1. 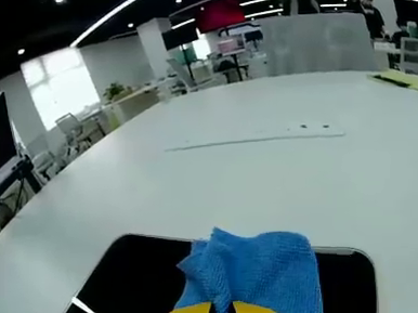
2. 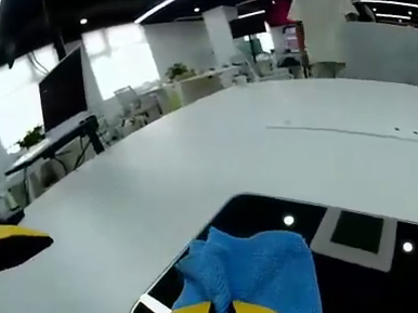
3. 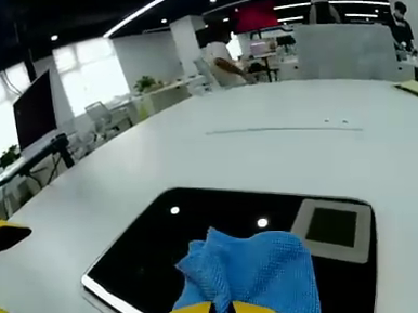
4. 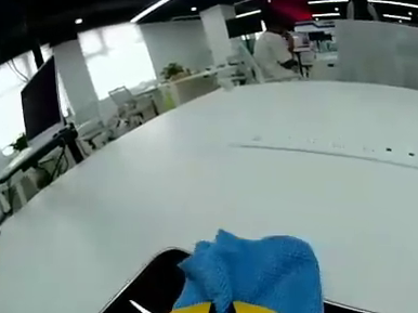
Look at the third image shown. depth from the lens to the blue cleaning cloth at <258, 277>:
11 cm
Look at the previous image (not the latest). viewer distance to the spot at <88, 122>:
440 cm
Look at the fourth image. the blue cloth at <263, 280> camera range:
11 cm
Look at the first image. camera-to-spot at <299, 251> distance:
12 cm
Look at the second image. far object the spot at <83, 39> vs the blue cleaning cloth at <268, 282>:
the spot at <83, 39>
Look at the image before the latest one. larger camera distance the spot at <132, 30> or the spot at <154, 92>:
the spot at <132, 30>
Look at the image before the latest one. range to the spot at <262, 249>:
12 cm
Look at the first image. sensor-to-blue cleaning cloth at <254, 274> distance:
11 cm
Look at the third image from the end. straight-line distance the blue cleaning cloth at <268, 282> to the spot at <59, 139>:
65 cm
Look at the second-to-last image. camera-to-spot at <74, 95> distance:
416 cm
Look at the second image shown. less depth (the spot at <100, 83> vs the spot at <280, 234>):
the spot at <280, 234>
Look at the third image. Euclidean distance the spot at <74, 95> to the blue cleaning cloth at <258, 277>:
518 cm
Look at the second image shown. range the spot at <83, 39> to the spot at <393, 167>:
537 cm
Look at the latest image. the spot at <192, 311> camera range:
8 cm
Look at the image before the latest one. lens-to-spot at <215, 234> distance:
14 cm
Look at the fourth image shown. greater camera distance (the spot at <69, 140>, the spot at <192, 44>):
the spot at <192, 44>
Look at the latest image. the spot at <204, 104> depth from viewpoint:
80 cm
